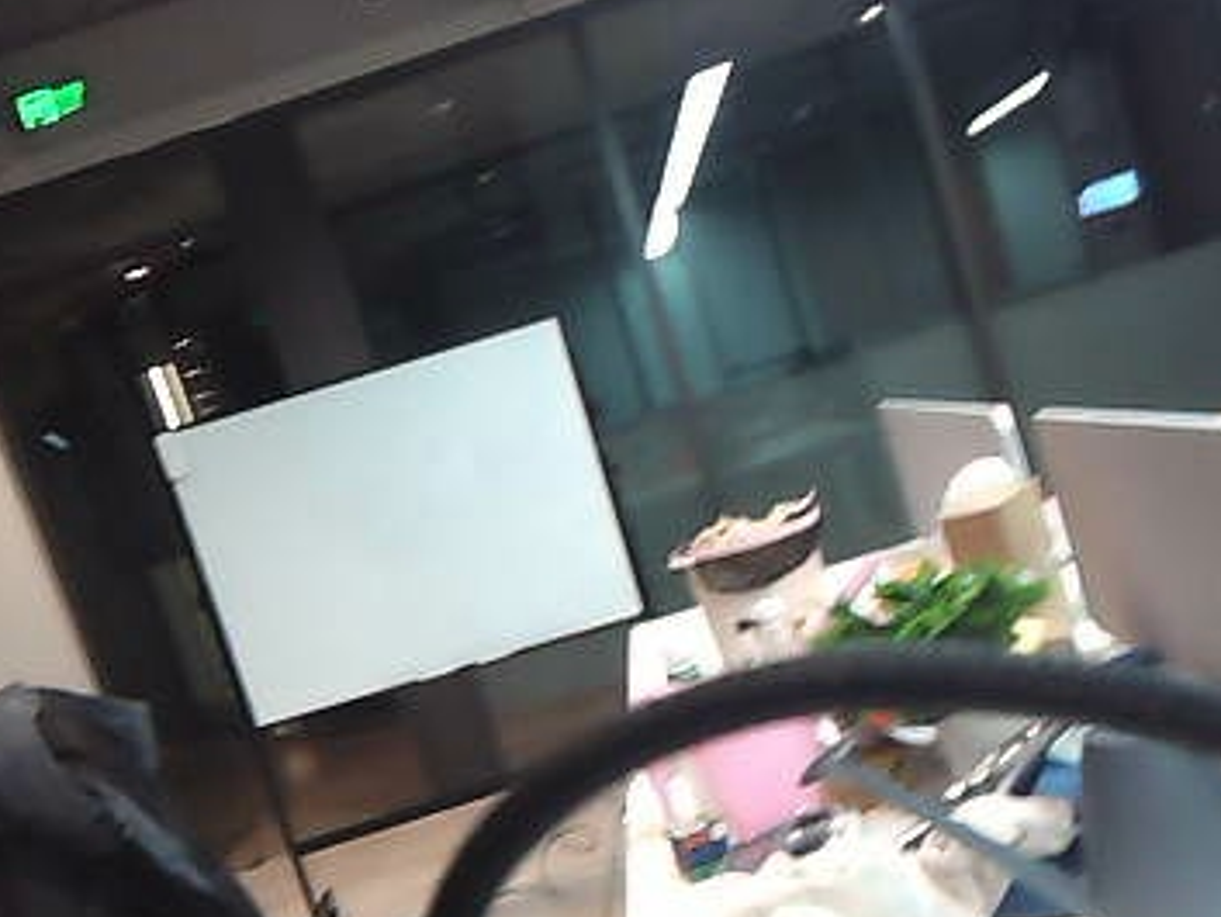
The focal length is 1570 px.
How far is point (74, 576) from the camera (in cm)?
571.1
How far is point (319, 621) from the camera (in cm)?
459.1
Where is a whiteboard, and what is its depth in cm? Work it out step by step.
Location: (402, 527)
Endpoints: (208, 582), (599, 466)
Apparent span = √((599 − 208)² + (582 − 466)²) = 408 px
Real span ≈ 118.8 cm
Depth = focal length × real span ÷ apparent span = 1570 × 118.8 ÷ 408 = 457.1 cm
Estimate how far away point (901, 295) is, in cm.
546.5
